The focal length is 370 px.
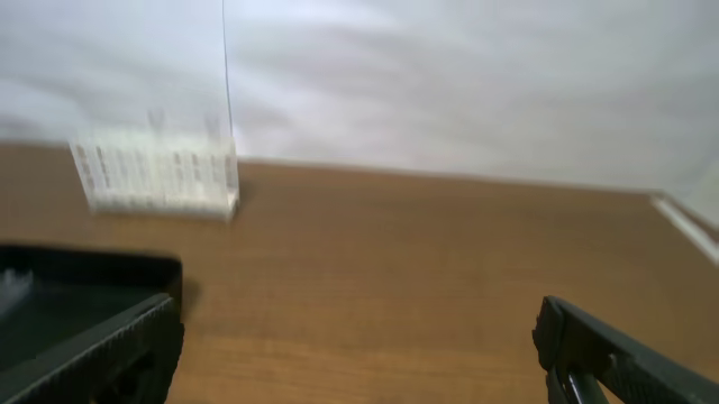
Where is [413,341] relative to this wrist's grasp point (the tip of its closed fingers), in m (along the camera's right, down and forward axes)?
(0.047, 0.091, 0.224)

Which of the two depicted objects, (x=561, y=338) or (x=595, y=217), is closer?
(x=561, y=338)

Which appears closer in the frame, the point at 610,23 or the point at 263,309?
the point at 263,309

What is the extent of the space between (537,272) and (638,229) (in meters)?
0.234

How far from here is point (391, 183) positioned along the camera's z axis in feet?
1.961

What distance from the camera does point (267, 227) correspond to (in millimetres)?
461

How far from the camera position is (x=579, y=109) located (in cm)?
58.3

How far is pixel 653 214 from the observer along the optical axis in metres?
0.578

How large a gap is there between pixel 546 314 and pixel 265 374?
0.249 m

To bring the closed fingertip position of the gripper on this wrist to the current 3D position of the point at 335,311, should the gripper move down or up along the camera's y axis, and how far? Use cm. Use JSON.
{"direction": "down", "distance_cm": 7.1}

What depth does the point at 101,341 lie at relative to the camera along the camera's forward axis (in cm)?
7.0

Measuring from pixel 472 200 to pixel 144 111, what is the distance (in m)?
0.547

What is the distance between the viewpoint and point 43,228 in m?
0.420

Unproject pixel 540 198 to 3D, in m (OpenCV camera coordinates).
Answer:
(0.294, -0.012, 0.594)

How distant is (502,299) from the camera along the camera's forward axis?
38.0 centimetres

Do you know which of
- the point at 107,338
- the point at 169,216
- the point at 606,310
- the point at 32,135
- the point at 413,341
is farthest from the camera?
the point at 32,135

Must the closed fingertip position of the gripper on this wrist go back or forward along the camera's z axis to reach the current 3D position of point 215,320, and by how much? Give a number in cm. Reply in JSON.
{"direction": "forward", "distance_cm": 22.5}

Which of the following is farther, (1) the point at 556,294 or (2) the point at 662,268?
(2) the point at 662,268

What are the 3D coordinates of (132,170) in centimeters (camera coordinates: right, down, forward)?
(-27.6, -4.3, 44.1)

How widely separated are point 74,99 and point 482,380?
70.3 cm

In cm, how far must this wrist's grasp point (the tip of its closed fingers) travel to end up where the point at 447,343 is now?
25.5

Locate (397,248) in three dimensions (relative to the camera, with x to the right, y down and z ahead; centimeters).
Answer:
(4.5, 5.2, 44.2)

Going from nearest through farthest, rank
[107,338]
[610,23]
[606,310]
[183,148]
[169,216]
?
1. [107,338]
2. [606,310]
3. [183,148]
4. [169,216]
5. [610,23]

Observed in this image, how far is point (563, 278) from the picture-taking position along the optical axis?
1.366ft

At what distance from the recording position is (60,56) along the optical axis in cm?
55.4

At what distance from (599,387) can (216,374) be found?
277mm

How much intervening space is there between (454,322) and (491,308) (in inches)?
1.90
